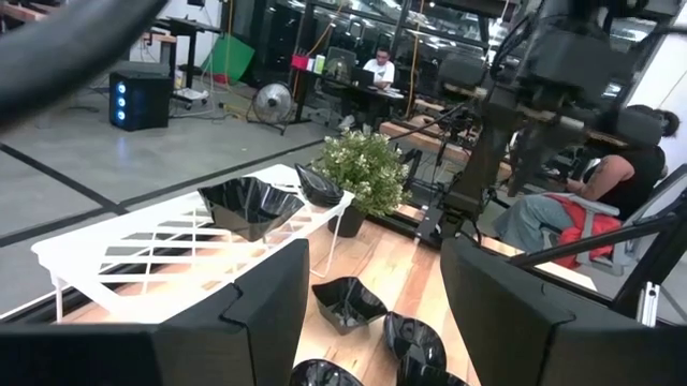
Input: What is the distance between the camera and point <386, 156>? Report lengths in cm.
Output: Point <386, 156> sits about 62.0 cm away.
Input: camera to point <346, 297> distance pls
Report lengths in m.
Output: The camera is 0.497 m from point <346, 297>.
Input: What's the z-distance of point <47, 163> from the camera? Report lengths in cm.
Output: Its depth is about 227.1 cm.
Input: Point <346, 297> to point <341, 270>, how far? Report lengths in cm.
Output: Roughly 9.8 cm.
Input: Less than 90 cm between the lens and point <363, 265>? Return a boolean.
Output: true
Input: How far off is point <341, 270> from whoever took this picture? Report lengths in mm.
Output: Somewhere near 593 mm.
